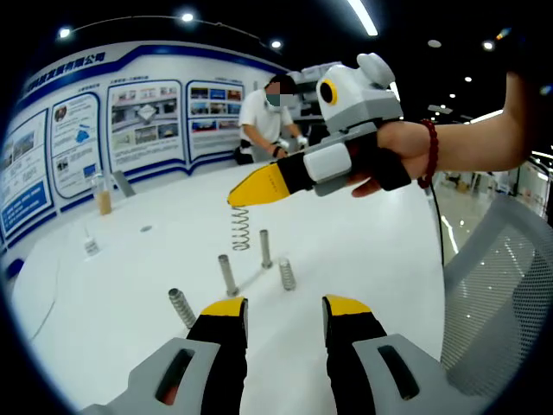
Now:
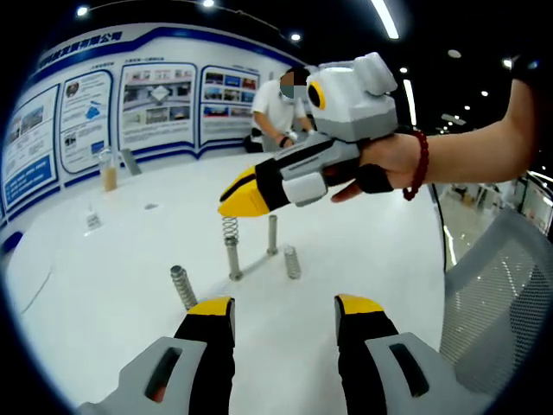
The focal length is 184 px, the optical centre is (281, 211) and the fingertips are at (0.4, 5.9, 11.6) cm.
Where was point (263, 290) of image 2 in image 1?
[261, 303]
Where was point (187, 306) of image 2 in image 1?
[188, 325]
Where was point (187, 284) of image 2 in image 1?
[186, 305]
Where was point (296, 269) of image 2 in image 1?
[291, 280]
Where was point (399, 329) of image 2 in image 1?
[387, 331]
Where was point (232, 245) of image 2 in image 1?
[225, 263]
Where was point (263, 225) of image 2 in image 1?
[255, 239]
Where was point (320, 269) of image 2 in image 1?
[315, 277]
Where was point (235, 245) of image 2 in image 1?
[228, 262]
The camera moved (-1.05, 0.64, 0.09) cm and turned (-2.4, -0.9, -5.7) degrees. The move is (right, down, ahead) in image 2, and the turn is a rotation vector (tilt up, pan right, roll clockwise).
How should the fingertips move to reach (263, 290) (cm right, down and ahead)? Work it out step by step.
Same point in image 1: (261, 303)
Lens distortion: small
Corrected for the turn = (261, 303) rotated by (2.4, 0.9, 5.7) degrees = (256, 291)
Parallax in x = 256 - 263 = -7 px, too small to triangulate
Estimated depth ≈ 19.8 cm
Right of the camera ≈ -2.0 cm
Down from the camera ≈ 9.0 cm
From the fingertips = (right, down, depth) - fingertips = (-2.0, 9.0, 19.8) - (0.4, 5.9, 11.6) = (-2.4, 3.1, 8.2) cm
Would closing now pinch that exact spot? no
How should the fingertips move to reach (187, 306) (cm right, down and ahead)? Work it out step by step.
Same point in image 1: (188, 325)
Lens distortion: too large to triangulate
Estimated depth ≈ 15.4 cm
Right of the camera ≈ -9.7 cm
Down from the camera ≈ 9.8 cm
From the fingertips = (right, down, depth) - fingertips = (-9.7, 9.8, 15.4) - (0.4, 5.9, 11.6) = (-10.1, 3.9, 3.8) cm
Would closing now pinch that exact spot? no
